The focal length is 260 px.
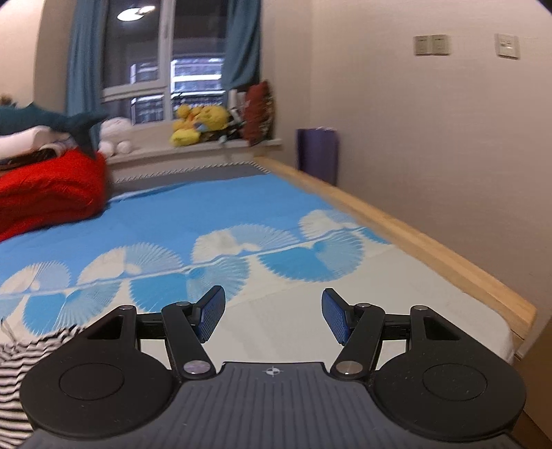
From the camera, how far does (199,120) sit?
135.8 cm

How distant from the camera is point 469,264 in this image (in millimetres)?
458

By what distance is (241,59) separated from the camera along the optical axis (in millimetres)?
1627

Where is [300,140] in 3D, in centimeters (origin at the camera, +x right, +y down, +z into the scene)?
(13.9, -48.9, 132.1)

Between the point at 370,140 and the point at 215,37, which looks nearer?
the point at 370,140

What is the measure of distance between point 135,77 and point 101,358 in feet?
7.73

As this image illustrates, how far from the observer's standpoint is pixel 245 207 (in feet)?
2.78

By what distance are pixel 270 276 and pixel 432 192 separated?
0.76m

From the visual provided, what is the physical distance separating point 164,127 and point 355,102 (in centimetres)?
129.0

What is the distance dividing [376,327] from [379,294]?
42.1 cm

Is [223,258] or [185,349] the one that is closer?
[185,349]

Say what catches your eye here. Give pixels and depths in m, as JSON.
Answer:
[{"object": "wall", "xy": [431, 138], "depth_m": 0.813}, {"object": "wooden bed rail", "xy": [414, 238], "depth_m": 0.571}, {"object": "windowsill", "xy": [193, 150], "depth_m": 1.329}]

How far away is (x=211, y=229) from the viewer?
71.4 centimetres

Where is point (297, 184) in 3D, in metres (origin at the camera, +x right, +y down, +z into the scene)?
(0.093, -0.191, 1.043)

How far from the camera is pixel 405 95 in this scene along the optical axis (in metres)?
0.86

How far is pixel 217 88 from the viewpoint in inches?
77.71

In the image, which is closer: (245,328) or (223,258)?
(245,328)

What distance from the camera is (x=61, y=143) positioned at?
0.76 metres
